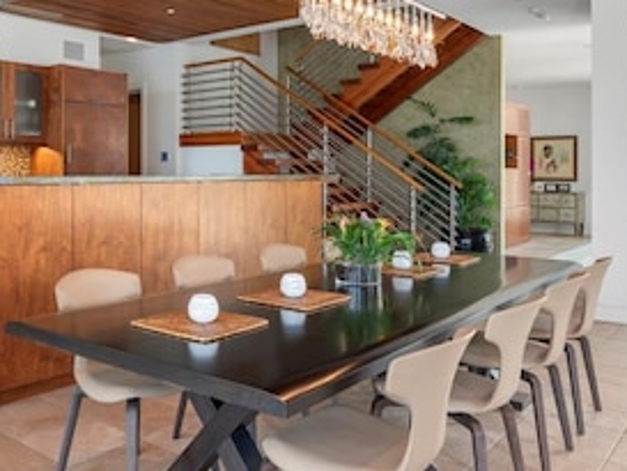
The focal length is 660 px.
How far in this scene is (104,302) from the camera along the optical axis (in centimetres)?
287

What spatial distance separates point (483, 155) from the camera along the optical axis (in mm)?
9031

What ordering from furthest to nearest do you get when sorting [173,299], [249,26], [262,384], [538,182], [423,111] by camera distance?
1. [538,182]
2. [423,111]
3. [249,26]
4. [173,299]
5. [262,384]

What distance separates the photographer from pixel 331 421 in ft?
7.72

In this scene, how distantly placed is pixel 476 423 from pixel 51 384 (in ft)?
7.92

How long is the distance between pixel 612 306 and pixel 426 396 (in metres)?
4.79

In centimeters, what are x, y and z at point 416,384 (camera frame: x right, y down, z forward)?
(26, 39, 193)

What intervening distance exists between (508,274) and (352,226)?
3.52 feet

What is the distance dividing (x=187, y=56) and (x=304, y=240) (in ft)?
14.3

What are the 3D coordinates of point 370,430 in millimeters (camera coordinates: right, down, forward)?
(160, 622, 2319)

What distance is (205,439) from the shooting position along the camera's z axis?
2.35 m

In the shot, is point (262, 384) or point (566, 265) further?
point (566, 265)

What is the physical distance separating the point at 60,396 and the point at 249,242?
6.70 feet

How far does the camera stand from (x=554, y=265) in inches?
166

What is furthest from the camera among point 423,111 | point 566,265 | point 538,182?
point 538,182

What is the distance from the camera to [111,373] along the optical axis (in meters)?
2.62

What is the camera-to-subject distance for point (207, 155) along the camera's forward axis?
27.4 feet

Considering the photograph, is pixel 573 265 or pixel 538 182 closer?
pixel 573 265

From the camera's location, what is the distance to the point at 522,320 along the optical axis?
2.52 meters

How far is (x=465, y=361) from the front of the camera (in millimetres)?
3266

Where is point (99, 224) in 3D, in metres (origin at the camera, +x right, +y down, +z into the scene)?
(-1.32, -0.07, 3.93)

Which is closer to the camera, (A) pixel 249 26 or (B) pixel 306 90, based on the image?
(A) pixel 249 26

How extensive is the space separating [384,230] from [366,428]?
1.14 m
